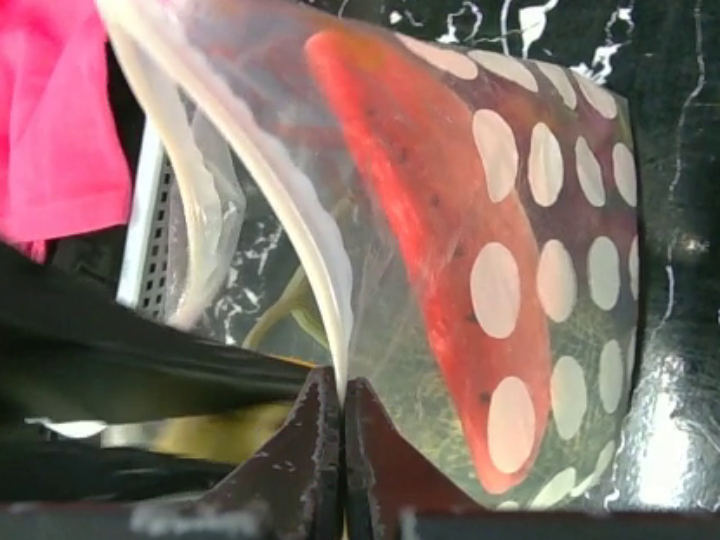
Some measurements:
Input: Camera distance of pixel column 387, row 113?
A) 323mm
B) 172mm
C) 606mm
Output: B) 172mm
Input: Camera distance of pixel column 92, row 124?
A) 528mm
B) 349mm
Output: B) 349mm
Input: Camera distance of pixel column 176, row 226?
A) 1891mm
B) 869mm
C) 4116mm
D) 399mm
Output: D) 399mm
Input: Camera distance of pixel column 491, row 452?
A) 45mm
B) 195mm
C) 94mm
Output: B) 195mm
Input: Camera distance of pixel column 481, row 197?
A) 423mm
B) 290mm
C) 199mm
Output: C) 199mm
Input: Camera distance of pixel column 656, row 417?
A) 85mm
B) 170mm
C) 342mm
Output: C) 342mm
